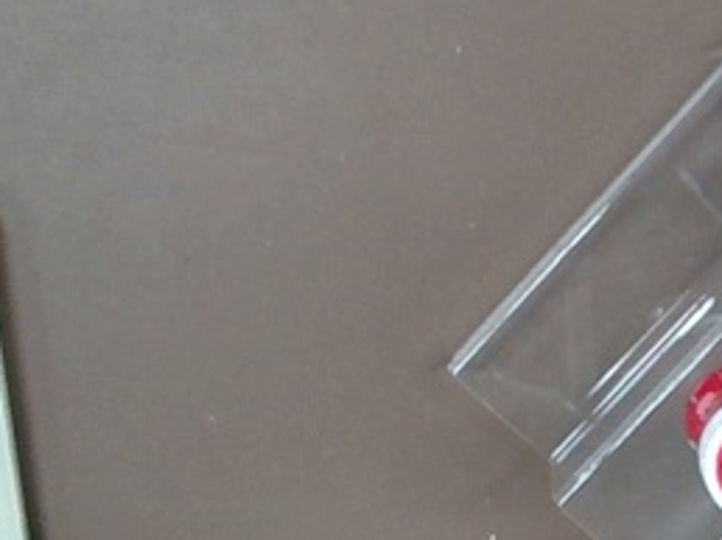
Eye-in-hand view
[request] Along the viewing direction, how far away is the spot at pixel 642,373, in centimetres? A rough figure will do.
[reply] 57
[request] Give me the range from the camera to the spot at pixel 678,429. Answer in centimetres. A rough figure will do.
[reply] 56
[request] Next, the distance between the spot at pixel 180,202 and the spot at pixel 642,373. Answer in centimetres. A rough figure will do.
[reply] 26
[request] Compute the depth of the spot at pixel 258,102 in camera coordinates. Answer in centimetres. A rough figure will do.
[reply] 61
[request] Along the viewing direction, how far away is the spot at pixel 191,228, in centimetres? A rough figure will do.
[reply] 62
